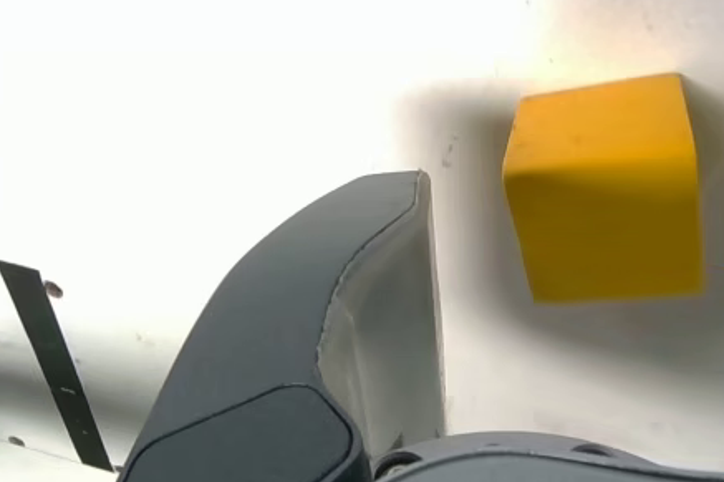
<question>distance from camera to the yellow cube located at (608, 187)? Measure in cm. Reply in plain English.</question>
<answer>13.8 centimetres or so.</answer>
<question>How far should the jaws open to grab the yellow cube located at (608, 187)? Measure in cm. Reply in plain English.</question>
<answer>Roughly 4.0 centimetres.</answer>
